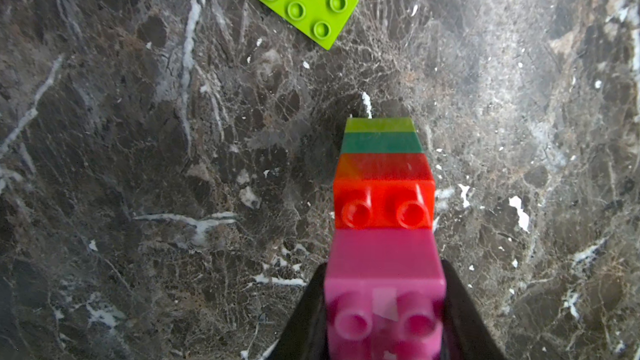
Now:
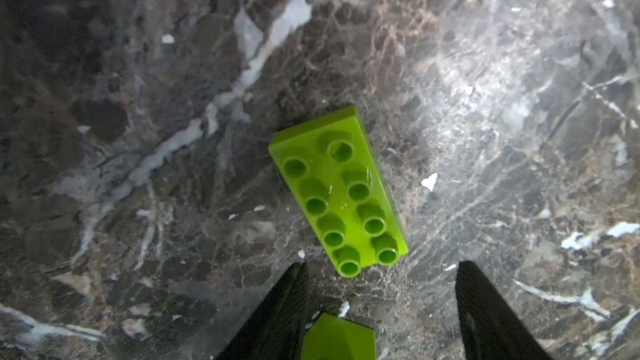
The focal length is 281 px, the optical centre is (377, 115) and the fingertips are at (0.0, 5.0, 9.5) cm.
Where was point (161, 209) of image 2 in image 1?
[210, 79]
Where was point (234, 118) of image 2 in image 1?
out of view
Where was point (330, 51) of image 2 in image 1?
out of view
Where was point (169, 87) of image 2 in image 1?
out of view
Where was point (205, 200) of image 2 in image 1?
[228, 56]
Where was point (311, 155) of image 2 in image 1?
out of view
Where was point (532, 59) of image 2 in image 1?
out of view
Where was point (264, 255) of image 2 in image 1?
[285, 80]
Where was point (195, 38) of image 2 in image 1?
out of view
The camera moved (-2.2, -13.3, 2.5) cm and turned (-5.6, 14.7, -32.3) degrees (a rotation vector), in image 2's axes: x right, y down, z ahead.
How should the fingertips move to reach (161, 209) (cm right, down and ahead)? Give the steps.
Match in image 1: (210, 79)
Lens distortion: small
Corrected for the turn = (210, 79) rotated by (5.6, -14.7, 32.3) degrees = (157, -87)
Shift in y = -87 − 209 = -296 px
Pixels from centre = -87 − 115 = -202 px
Depth = (focal length × move down − pixels from centre × move ahead) ÷ shift = (281 × (-13.3) − (-202) × 2.5) ÷ (-296) = (-3737.3 − (-505)) ÷ (-296) = -3232.3 ÷ (-296) = 10.9 cm
Right of the camera ≈ -8.4 cm
Down from the camera ≈ 3.4 cm
From the fingertips = (right, down, depth) − fingertips = (-8.4, 3.4, 10.9) − (0.0, 5.0, 9.5) = (-8.4, -1.6, 1.4) cm
Between the fingers? no
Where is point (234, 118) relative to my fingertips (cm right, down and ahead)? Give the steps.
Match in image 1: out of view, so can't triangulate
Depth ≈ 9.9 cm
Right of the camera = (x − centre x) × depth ÷ focal length = (234 − 377) × 9.9 ÷ 281 = -5.0 cm
Down from the camera = (y − centre y) × depth ÷ focal length = (118 − 115) × 9.9 ÷ 281 = 0.1 cm
From the fingertips = (right, down, depth) − fingertips = (-5.0, 0.1, 9.9) − (0.0, 5.0, 9.5) = (-5.0, -4.9, 0.4) cm
Between the fingers? no
